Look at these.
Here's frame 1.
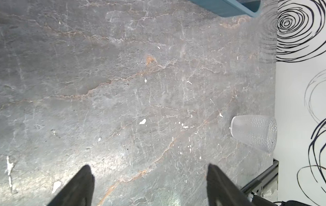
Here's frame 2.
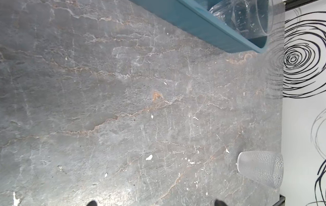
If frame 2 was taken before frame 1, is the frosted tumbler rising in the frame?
Yes.
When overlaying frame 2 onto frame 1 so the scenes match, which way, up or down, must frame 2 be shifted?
Up.
